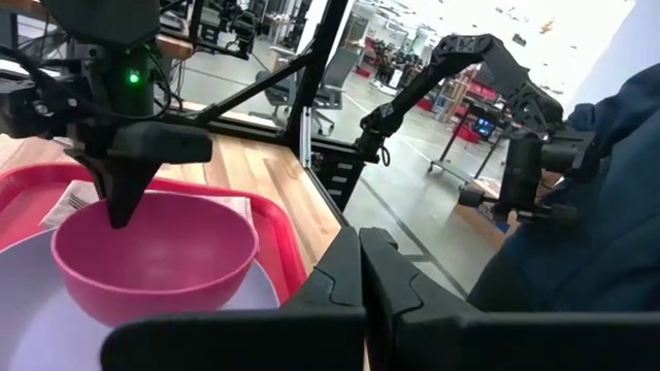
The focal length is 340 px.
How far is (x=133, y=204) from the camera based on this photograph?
30.4 centimetres

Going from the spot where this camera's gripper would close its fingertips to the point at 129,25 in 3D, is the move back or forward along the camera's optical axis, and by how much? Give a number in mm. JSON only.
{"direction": "forward", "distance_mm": 119}

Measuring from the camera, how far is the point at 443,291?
6.6 centimetres

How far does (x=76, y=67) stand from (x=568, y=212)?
58.2 cm

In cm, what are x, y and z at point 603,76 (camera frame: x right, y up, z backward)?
(275.8, 113.4, -334.9)

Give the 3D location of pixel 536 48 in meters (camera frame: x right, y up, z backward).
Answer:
(2.559, 1.744, -4.129)

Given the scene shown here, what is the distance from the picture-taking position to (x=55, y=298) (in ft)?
0.97

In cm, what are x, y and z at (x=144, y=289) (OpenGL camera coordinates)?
(-17.0, -9.1, -30.0)

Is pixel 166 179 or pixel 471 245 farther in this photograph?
pixel 471 245

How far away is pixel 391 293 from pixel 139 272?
1.017 feet

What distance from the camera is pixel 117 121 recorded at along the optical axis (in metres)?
0.27

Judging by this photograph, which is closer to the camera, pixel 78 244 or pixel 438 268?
pixel 78 244

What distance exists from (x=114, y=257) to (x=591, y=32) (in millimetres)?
4811

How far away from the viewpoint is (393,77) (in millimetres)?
5228

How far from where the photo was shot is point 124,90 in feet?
0.89

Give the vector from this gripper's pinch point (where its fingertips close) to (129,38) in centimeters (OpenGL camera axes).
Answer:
(-15.3, 12.5, -12.4)

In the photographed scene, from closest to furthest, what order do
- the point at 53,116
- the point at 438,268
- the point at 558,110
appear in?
the point at 53,116
the point at 558,110
the point at 438,268

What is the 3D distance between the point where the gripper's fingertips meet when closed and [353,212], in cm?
246.9

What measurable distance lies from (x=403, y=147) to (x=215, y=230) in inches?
180.60

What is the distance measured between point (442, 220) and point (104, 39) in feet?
10.09

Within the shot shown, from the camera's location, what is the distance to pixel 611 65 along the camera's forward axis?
3.30 meters

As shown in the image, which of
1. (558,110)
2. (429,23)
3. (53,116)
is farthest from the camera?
(429,23)

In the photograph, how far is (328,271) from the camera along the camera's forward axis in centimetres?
7.4

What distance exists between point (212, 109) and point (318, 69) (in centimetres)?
25.5

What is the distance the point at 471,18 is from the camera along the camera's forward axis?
474.1 centimetres

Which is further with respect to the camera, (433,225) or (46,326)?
(433,225)

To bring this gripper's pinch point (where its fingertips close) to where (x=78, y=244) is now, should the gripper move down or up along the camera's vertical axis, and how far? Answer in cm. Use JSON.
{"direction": "down", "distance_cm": 2.7}
